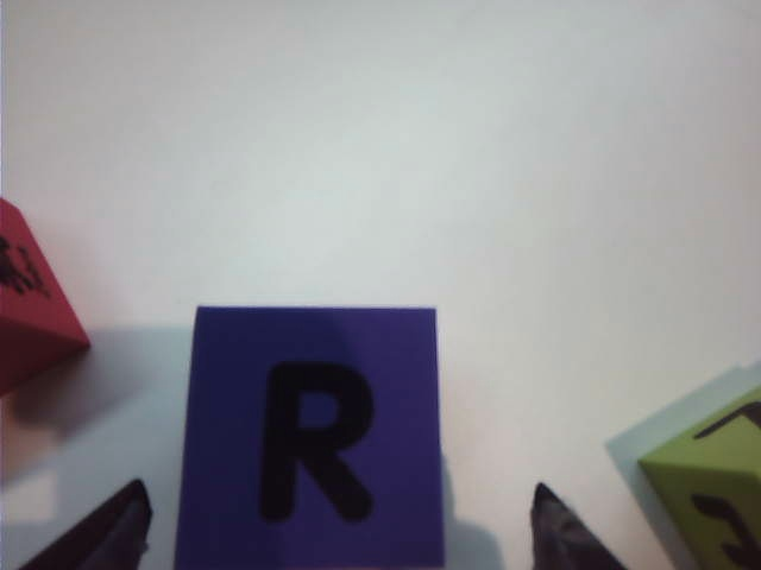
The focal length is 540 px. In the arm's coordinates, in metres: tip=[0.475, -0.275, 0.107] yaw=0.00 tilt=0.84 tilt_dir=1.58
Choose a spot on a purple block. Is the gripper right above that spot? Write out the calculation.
Purple block: pixel (236, 525)
Spot straight below the gripper: (342, 499)
Error right in the picture ≈ -0.020 m
Error up in the picture ≈ -0.005 m
Picture right, in the arm's axes = (cos(yaw), sin(yaw)) = (cos(0.00), sin(0.00)) = (1.000, 0.000)
Picture up, in the arm's axes = (-sin(yaw), cos(yaw)) = (0.000, 1.000)
Move = error right × picture right + error up × picture up = -0.020 × (1.000, 0.000) + (-0.005) × (0.000, 1.000) = (-0.020, -0.005) m
Goal = tip + move = (0.475, -0.275) + (-0.020, -0.005) = (0.455, -0.280) m
Length of the move = √((-0.020)² + (-0.005)²) = 0.021 m
Lined up (within 0.02 m)? 0.021 ≥ 0.02, so no
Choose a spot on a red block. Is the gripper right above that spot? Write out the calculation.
Red block: pixel (41, 329)
Spot straight below the gripper: (342, 499)
Error right in the picture ≈ -0.079 m
Error up in the picture ≈ 0.037 m
Picture right, in the arm's axes = (cos(yaw), sin(yaw)) = (cos(0.00), sin(0.00)) = (1.000, 0.000)
Picture up, in the arm's axes = (-sin(yaw), cos(yaw)) = (0.000, 1.000)
Move = error right × picture right + error up × picture up = -0.079 × (1.000, 0.000) + 0.037 × (0.000, 1.000) = (-0.079, 0.037) m
Goal = tip + move = (0.475, -0.275) + (-0.079, 0.037) = (0.396, -0.238) m
Length of the move = √((-0.079)² + 0.037²) = 0.087 m
Lined up (within 0.02 m)? 0.087 ≥ 0.02, so no
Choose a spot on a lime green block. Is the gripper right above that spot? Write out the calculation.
Lime green block: pixel (704, 474)
Spot straight below the gripper: (342, 499)
Error right in the picture ≈ 0.083 m
Error up in the picture ≈ 0.006 m
Picture right, in the arm's axes = (cos(yaw), sin(yaw)) = (cos(0.00), sin(0.00)) = (1.000, 0.000)
Picture up, in the arm's axes = (-sin(yaw), cos(yaw)) = (0.000, 1.000)
Move = error right × picture right + error up × picture up = 0.083 × (1.000, 0.000) + 0.006 × (0.000, 1.000) = (0.083, 0.006) m
Goal = tip + move = (0.475, -0.275) + (0.083, 0.006) = (0.558, -0.269) m
Length of the move = √(0.083² + 0.006²) = 0.083 m
Lined up (within 0.02 m)? 0.083 ≥ 0.02, so no
